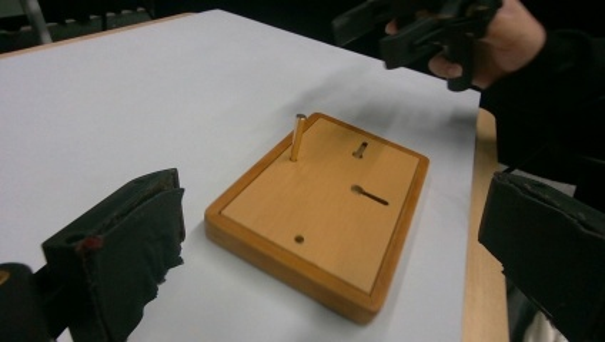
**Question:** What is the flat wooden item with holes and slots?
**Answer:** A wooden board with a raised border

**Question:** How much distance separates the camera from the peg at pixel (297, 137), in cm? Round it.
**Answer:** The camera is separated from the peg at pixel (297, 137) by 24 cm.

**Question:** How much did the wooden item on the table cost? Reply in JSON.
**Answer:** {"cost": null, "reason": "The price can't be told from the photo."}

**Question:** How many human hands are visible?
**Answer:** There is one human hand visible.

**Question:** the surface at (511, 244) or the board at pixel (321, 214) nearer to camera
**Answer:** Measured from the camera, the closer of the surface at (511, 244) and the board at pixel (321, 214) is the surface at (511, 244).

